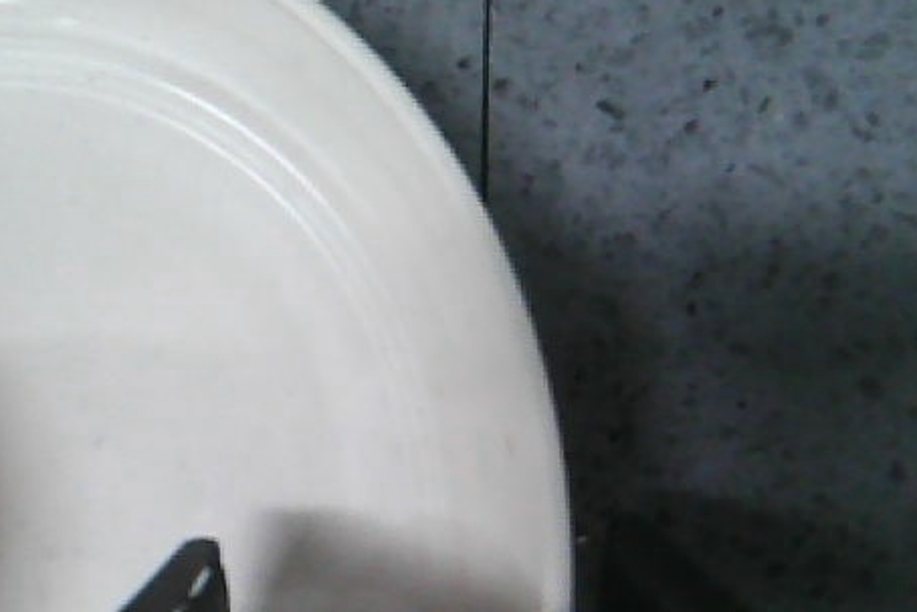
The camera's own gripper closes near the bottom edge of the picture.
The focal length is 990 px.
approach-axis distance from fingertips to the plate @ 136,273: 49 mm
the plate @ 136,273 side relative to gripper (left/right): left
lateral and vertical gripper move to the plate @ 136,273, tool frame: 45 mm left, 25 mm up
